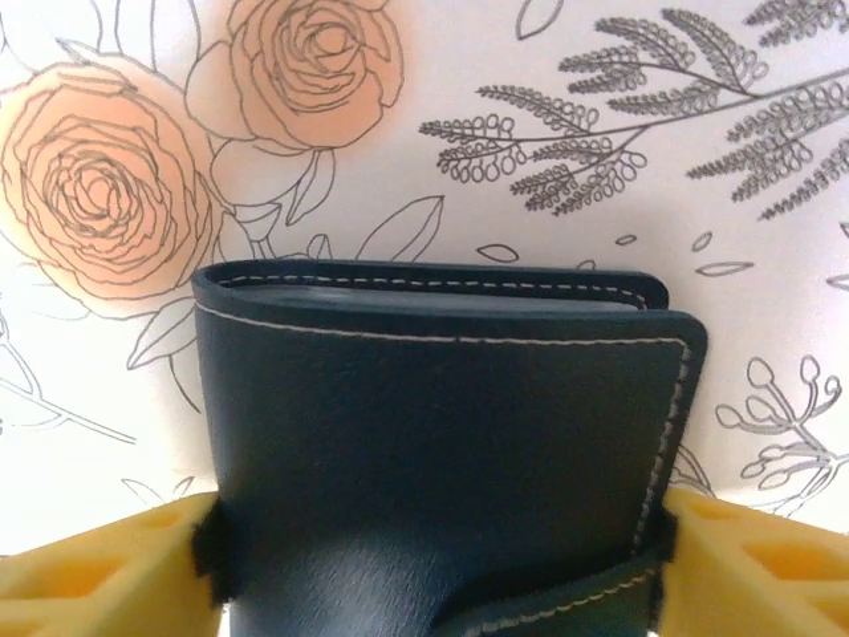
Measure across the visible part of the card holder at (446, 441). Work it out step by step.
Physical size ≈ 7.1 cm
Edges: (212, 448), (675, 448)
Apparent size = 675 − 212 = 463 px
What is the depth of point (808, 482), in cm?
9.8
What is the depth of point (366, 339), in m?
0.06
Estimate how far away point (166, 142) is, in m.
0.08
